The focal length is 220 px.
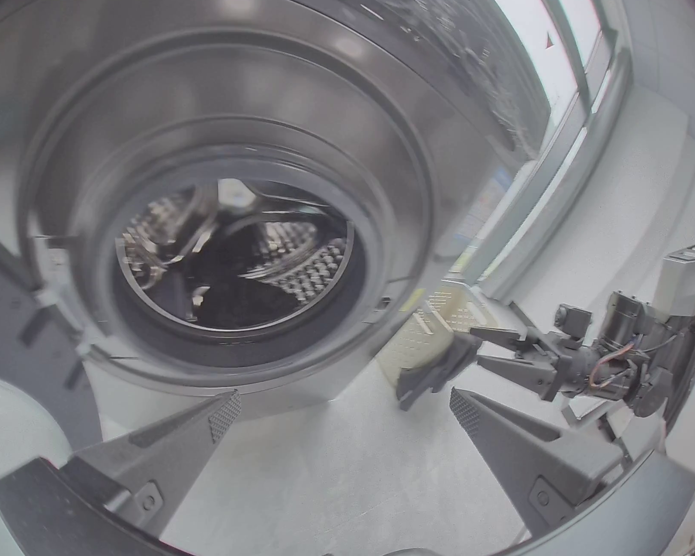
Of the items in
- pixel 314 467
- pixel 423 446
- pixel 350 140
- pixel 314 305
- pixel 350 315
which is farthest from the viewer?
pixel 423 446

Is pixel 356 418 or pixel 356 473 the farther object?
pixel 356 418

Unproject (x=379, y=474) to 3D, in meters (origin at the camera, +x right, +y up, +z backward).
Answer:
(0.098, -0.569, -0.506)

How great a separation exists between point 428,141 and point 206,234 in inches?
17.63

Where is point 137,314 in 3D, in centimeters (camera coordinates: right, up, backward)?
(-25.1, -4.3, -20.0)

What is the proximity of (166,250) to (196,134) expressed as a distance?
0.433 metres

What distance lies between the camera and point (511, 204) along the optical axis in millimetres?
1411

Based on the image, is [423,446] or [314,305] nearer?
[314,305]

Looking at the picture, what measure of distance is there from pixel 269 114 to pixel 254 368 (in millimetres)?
333

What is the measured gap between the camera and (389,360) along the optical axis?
2.549ft

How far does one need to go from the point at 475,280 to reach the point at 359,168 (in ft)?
6.503

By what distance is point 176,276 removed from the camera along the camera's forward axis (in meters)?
0.418

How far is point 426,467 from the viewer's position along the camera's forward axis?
1.851ft

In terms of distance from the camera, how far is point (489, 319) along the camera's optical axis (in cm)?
79.6

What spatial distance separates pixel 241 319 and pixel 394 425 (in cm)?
61.2

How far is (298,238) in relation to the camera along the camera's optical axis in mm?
560

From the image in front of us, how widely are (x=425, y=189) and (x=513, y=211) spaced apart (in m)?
1.750

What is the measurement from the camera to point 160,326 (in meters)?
0.244

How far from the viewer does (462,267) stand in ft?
6.070

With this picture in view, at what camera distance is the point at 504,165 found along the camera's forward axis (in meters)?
0.221

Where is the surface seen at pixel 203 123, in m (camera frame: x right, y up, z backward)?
(-0.086, 0.094, -0.102)

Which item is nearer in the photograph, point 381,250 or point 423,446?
point 381,250

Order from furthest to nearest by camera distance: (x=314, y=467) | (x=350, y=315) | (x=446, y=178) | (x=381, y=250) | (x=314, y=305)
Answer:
(x=314, y=467), (x=314, y=305), (x=350, y=315), (x=381, y=250), (x=446, y=178)
